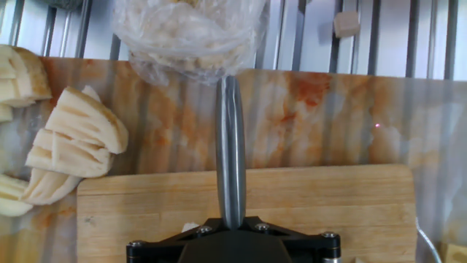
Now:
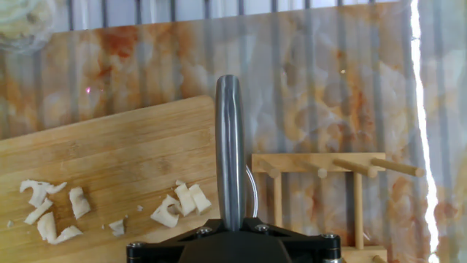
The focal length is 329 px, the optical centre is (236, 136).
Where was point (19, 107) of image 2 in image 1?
[191, 139]
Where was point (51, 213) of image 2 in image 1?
out of view
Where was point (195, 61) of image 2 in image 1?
[390, 122]
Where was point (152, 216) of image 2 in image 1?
out of view
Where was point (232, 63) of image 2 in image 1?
[432, 131]
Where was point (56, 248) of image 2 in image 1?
out of view
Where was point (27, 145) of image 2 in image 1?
[197, 183]
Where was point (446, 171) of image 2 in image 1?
out of view
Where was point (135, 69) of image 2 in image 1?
[321, 120]
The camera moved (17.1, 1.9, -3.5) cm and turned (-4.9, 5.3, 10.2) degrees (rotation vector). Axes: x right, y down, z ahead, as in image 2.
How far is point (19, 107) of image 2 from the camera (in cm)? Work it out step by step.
Same point in image 1: (191, 139)
Lens distortion: small
Corrected for the turn = (191, 139) rotated by (4.9, -5.3, -10.2) degrees = (158, 122)
Shift in x = 158 - 19 = 139 px
Pixels from centre = 158 - 236 = -78 px
Depth = (focal length * move right - pixels from centre * move ahead) / shift = (329 * 17.1 - (-78) * (-3.5)) / 139 = (5625.9 - 273) / 139 = 5352.9 / 139 = 38.5 cm
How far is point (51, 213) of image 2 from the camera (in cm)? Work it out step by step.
Same point in image 1: out of view, so can't triangulate
Estimated depth: about 36.7 cm
